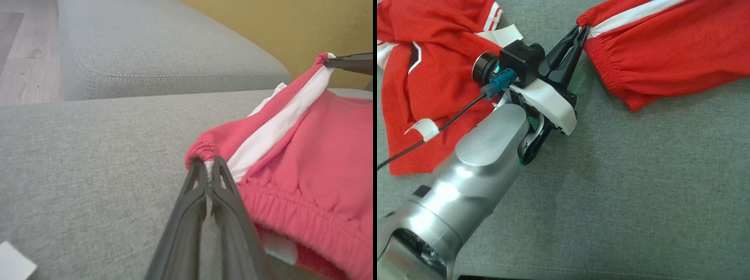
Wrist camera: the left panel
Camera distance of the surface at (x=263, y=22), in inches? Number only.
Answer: 27.2
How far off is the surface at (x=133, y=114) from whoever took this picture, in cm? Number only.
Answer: 21.0
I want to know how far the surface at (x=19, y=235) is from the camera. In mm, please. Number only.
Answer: 108
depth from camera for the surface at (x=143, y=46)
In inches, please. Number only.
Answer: 16.8
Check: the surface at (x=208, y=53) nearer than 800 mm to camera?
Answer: yes
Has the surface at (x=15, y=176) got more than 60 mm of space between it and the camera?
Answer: yes
